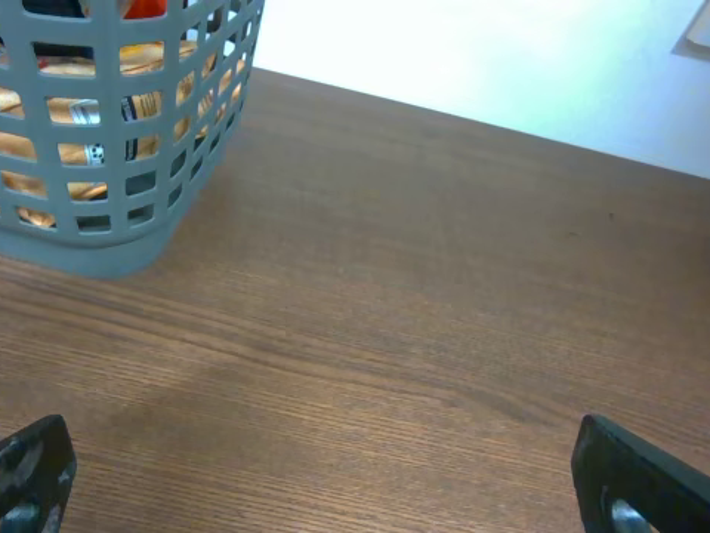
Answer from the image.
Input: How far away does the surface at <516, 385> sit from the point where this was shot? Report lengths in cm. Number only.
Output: 30.6
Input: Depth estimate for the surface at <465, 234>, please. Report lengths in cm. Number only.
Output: 41.4
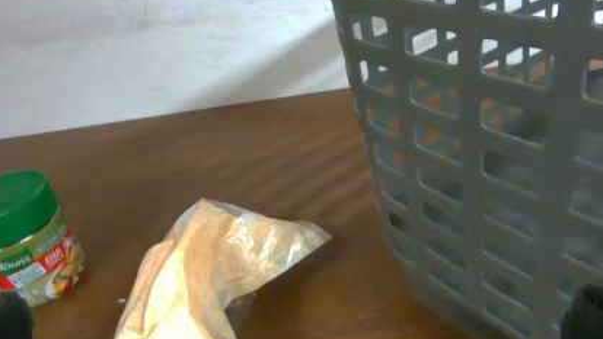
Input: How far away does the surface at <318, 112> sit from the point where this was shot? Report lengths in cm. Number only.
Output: 57.2
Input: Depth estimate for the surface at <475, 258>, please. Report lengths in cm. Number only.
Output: 21.8
